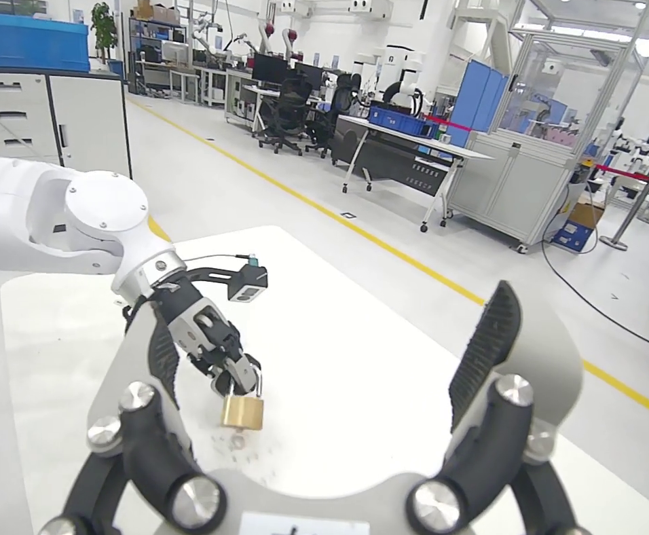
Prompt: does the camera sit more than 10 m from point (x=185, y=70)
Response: no

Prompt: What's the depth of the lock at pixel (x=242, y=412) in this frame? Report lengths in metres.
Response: ~0.35 m

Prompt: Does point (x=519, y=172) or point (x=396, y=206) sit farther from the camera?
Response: point (x=396, y=206)

